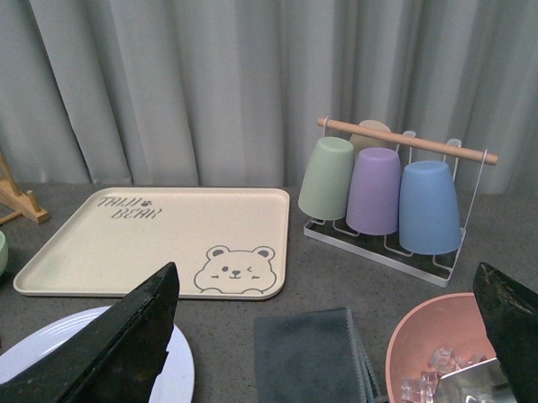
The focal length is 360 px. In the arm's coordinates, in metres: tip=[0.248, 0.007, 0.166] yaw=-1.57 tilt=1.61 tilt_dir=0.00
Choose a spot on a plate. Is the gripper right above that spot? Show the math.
Plate: pixel (181, 376)
Spot straight below the gripper: below the picture
Error right in the picture ~ -0.125 m
Error up in the picture ~ 0.150 m
Picture right, in the arm's axes = (cos(yaw), sin(yaw)) = (cos(-1.57), sin(-1.57)) = (0.001, -1.000)
Picture up, in the arm's axes = (-sin(yaw), cos(yaw)) = (1.000, 0.001)
Move = error right * picture right + error up * picture up = -0.125 * (0.001, -1.000) + 0.150 * (1.000, 0.001) = (0.150, 0.125) m
Target = tip + move = (0.248, 0.007) + (0.150, 0.125) = (0.398, 0.132) m
Distance to move = sqrt(0.150**2 + 0.125**2) = 0.195 m
Lined up (within 0.02 m)? 0.195 >= 0.02, so no
